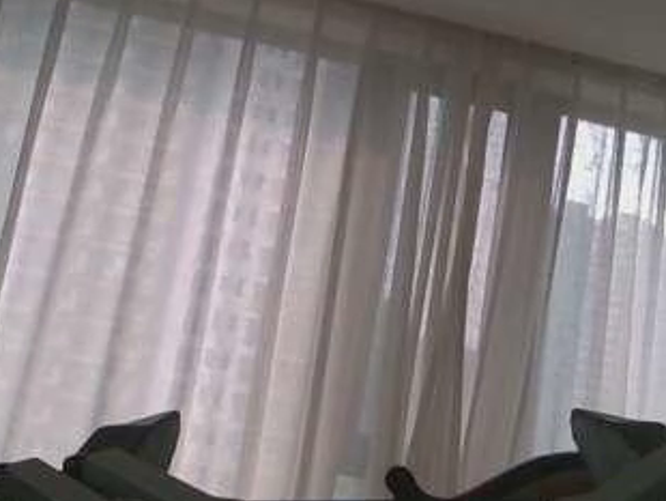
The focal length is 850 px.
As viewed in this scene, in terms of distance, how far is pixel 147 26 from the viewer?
2554 mm

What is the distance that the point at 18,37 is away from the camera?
2477mm

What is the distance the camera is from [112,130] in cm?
248.7

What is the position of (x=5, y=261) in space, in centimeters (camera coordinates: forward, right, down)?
(237.1, -91.7, 2.9)

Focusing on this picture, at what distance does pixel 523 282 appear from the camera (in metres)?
2.680

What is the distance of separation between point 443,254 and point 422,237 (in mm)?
85

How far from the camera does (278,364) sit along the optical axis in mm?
2475

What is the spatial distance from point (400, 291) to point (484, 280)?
0.281 meters

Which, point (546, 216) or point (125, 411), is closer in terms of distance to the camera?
point (125, 411)

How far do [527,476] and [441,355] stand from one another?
674 mm

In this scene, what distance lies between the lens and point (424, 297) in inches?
101.81

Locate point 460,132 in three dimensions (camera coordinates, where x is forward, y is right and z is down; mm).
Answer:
(2696, 408, -379)

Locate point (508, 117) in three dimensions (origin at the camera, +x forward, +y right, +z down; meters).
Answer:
(2.765, 0.574, -0.439)

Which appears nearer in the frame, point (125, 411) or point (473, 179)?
point (125, 411)

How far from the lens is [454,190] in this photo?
2.659 meters

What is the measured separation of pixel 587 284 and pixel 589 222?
206 millimetres

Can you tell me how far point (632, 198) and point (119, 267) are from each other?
5.458 ft

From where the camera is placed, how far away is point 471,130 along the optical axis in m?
2.705

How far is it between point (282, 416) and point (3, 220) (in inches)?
38.13

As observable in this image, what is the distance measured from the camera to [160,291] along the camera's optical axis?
2.442 metres
